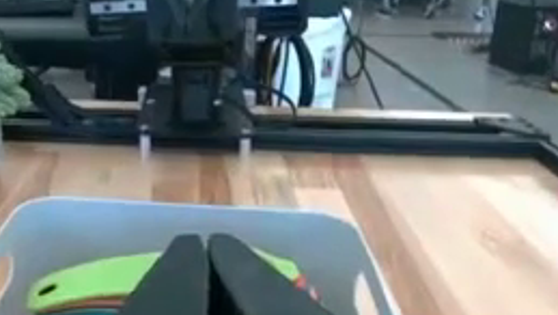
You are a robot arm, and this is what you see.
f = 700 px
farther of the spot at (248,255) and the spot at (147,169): The spot at (147,169).
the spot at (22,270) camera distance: 373 mm.
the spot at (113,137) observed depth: 760 mm.
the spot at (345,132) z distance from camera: 812 mm.
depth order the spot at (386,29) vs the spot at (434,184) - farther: The spot at (386,29).
